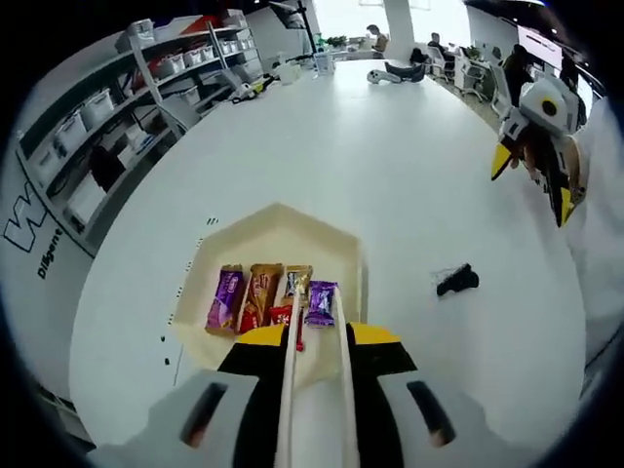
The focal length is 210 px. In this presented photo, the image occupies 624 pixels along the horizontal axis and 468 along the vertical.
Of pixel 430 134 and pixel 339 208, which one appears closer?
pixel 339 208

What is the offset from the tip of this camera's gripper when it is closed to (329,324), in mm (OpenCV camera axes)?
(14, 29, 43)

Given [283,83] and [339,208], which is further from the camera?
[283,83]

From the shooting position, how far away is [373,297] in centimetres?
18.5

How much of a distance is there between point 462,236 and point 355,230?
13.2cm

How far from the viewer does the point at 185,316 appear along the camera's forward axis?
0.602 ft

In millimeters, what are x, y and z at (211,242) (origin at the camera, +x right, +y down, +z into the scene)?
(-131, 11, 234)

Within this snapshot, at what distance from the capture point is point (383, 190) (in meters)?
0.264

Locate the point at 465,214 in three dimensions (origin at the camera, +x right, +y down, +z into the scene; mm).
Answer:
(191, -23, 212)

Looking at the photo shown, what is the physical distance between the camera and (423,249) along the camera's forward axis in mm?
202

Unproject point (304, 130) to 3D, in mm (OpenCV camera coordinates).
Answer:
(-26, -233, 424)

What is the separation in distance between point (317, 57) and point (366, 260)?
1.097 meters

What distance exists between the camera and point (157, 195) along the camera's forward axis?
43.8 centimetres

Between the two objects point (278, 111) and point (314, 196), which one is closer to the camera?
point (314, 196)

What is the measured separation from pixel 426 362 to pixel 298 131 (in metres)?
0.473

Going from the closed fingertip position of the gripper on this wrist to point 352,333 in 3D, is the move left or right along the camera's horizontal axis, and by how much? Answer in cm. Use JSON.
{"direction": "right", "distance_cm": 2.1}

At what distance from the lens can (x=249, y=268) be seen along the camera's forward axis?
22.5cm

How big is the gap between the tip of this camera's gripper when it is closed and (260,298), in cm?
7.9

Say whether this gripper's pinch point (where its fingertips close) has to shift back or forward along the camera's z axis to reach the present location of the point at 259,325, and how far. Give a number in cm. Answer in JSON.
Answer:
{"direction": "forward", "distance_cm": 4.4}

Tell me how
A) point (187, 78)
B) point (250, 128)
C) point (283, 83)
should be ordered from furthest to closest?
1. point (187, 78)
2. point (283, 83)
3. point (250, 128)

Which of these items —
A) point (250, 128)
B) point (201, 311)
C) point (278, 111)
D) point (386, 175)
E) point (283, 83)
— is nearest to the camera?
point (201, 311)

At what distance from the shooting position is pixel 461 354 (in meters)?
0.128

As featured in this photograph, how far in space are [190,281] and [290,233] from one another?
5.26 inches

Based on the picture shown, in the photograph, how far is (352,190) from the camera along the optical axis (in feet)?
0.902

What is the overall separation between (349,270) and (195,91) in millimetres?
3051

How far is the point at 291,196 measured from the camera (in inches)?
11.59

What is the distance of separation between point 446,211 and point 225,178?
15.16 inches
